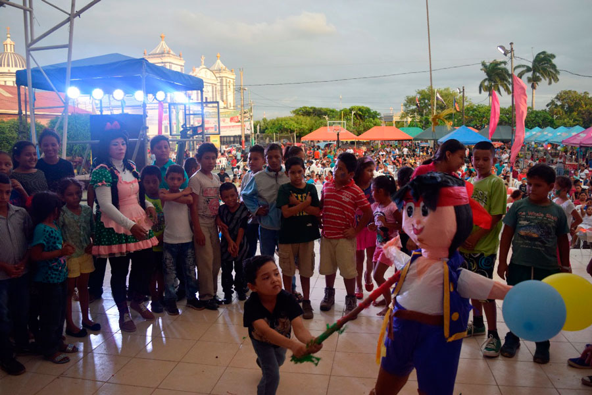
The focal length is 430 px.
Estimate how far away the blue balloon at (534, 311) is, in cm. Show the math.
Edges: (502, 311), (566, 311)
True span ≈ 25.5 cm
Span in pixels = 566 - 502 = 64 px
Depth = focal length · true span / span in pixels = 430 · 25.5 / 64 = 171.3 cm
